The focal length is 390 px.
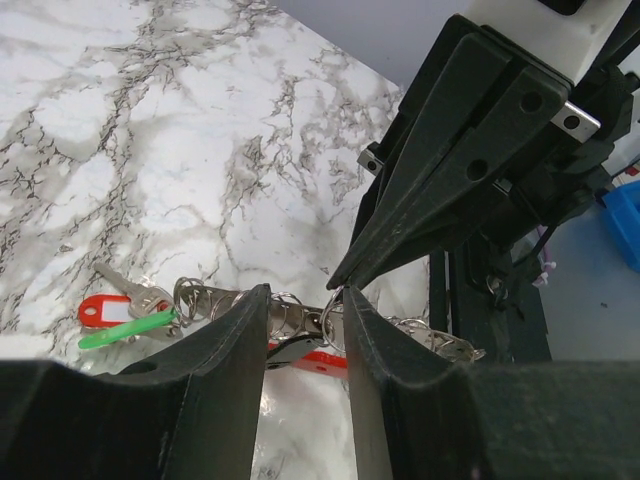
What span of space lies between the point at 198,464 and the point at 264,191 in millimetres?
289

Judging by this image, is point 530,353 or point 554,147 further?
point 530,353

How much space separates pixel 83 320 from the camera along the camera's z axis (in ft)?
0.705

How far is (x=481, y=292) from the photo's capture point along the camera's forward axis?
1.352 feet

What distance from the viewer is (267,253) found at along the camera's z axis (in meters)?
0.307

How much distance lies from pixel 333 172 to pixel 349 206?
0.146ft

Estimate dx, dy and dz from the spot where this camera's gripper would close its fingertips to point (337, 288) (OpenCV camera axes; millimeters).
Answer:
(13, 1, 29)

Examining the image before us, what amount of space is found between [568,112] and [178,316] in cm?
21.0

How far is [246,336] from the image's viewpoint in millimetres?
105

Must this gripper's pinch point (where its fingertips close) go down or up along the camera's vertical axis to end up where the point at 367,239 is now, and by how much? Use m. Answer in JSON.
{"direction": "up", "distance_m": 0.021}

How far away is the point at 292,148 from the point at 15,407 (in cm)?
38.2

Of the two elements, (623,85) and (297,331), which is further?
(623,85)

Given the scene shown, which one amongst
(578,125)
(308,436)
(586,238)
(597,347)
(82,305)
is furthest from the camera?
(586,238)

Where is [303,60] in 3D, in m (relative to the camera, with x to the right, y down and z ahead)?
(-0.025, -0.244, 0.517)

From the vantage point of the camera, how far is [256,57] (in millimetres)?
462

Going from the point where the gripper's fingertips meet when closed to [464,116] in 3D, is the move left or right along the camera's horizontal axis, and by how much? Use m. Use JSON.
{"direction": "right", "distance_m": 0.067}

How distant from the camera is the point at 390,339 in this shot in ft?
0.304

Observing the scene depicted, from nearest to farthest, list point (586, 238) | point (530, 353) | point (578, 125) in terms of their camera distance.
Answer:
point (578, 125) → point (530, 353) → point (586, 238)

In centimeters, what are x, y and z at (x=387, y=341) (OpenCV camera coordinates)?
(1.5, 2.2, 9.1)

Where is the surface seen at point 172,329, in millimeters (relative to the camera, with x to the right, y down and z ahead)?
(-83, 47, 216)

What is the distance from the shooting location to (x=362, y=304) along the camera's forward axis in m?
0.122

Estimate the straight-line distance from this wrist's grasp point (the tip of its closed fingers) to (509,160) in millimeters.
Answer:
106

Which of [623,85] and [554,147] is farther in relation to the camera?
[623,85]

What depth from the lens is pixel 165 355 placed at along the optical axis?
83mm

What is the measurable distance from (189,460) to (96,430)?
1.09 inches

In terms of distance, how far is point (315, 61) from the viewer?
53.1 cm

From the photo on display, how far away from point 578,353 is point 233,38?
0.540 metres
